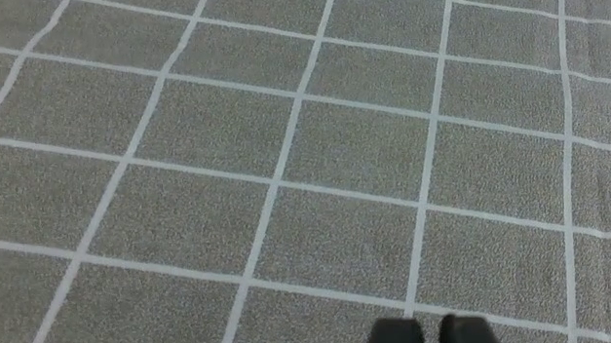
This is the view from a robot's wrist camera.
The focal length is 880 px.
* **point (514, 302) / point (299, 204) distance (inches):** 2.9
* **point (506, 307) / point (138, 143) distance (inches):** 5.1
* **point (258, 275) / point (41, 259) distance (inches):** 2.4
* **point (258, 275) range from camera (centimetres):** 25.8
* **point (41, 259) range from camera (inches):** 10.2
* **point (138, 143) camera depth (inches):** 11.6
